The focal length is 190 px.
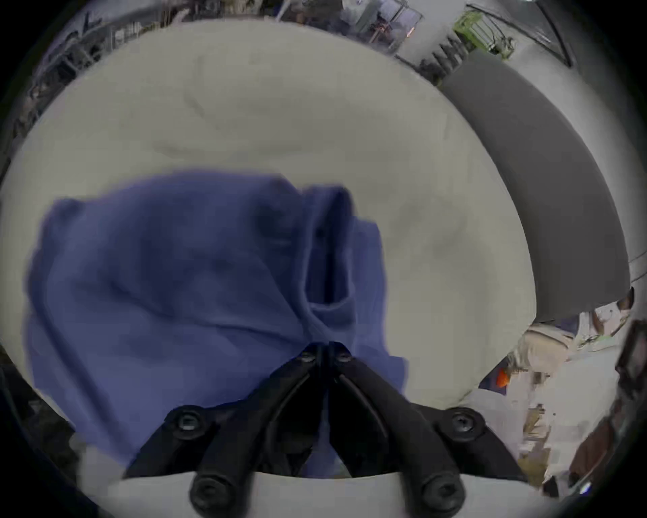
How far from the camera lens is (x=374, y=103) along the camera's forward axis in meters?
0.268

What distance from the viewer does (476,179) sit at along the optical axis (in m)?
0.351

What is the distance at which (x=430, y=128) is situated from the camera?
1.089 feet

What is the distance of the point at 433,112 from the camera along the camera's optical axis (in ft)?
1.330

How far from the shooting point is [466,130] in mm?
543

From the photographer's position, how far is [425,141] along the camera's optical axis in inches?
11.41

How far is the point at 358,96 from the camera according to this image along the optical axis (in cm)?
25.9

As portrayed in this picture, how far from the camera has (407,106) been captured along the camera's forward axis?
0.335m

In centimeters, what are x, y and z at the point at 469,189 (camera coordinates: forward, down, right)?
(30.8, -14.7, 30.4)

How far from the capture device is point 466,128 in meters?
0.566

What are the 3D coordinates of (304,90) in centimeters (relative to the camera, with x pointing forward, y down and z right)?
(21.3, -25.3, -2.9)

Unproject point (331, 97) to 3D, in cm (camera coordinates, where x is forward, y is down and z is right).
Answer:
(22.6, -24.7, 1.1)
